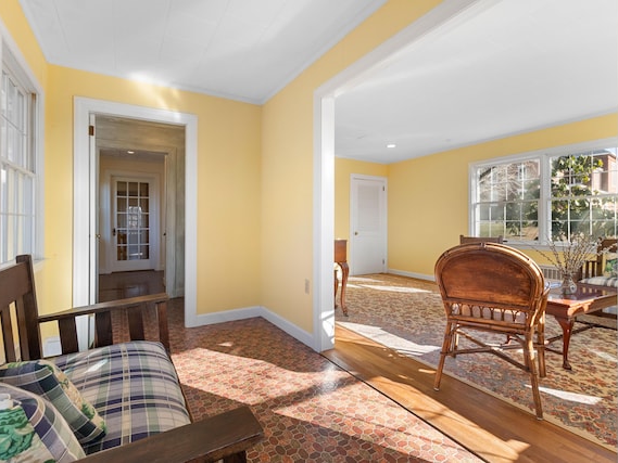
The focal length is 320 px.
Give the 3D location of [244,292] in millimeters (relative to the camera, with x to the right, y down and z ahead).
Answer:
(-709, 677, 3618)

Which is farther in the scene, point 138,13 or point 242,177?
point 242,177

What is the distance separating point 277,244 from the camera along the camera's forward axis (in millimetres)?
3366

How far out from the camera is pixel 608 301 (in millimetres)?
2301

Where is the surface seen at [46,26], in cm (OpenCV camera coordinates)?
(-186, -145, 235)

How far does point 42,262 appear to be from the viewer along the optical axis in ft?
8.69

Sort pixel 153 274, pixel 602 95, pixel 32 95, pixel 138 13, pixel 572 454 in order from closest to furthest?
pixel 572 454 < pixel 138 13 < pixel 32 95 < pixel 602 95 < pixel 153 274

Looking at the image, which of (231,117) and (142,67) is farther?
(231,117)

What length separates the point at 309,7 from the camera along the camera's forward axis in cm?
208

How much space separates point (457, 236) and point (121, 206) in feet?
22.0

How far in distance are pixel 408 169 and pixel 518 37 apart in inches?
171

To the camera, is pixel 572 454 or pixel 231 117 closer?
pixel 572 454

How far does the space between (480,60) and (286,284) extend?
2.62 m

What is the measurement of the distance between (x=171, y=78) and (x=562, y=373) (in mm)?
4050

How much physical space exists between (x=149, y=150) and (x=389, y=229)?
484cm

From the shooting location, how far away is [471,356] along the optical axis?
8.23 feet

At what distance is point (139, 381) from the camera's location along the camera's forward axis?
1190mm

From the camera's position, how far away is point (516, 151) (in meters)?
4.74

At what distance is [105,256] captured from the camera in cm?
672

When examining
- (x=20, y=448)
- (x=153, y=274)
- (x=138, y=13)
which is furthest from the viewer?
(x=153, y=274)

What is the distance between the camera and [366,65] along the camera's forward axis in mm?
2151

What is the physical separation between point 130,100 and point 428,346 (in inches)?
139

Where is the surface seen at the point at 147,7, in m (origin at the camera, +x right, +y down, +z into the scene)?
(-1.05, -1.46, 2.13)
